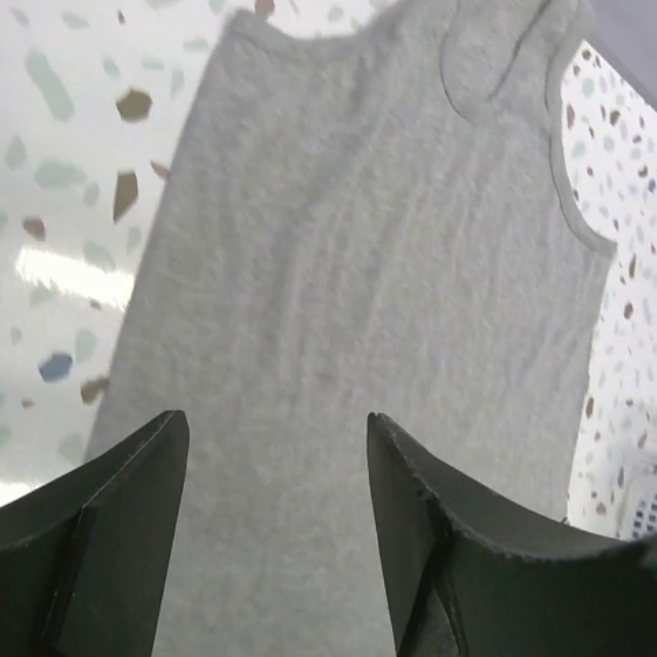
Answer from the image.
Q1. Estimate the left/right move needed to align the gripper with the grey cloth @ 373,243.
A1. right by 55 mm

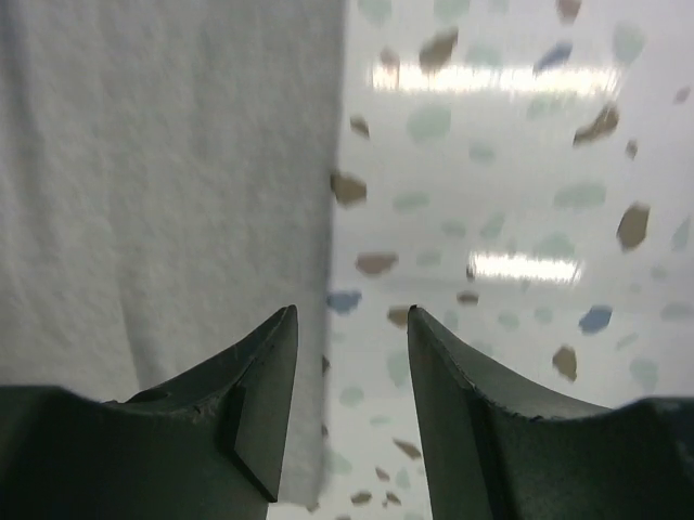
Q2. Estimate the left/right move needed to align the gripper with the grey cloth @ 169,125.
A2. left by 88 mm

